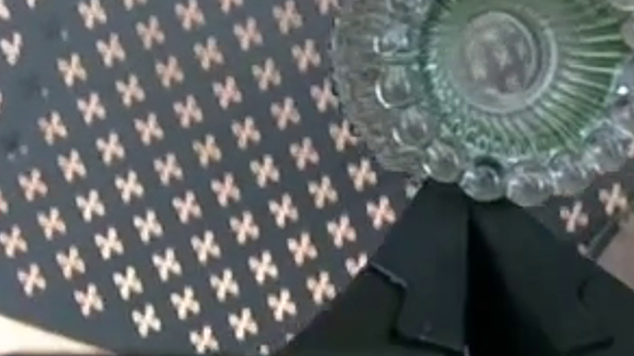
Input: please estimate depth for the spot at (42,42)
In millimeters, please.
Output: 188
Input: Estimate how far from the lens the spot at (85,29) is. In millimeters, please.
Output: 186
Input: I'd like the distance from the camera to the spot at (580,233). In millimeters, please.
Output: 180
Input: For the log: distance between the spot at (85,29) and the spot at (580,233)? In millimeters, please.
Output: 139
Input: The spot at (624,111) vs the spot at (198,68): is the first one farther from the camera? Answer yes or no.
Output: no
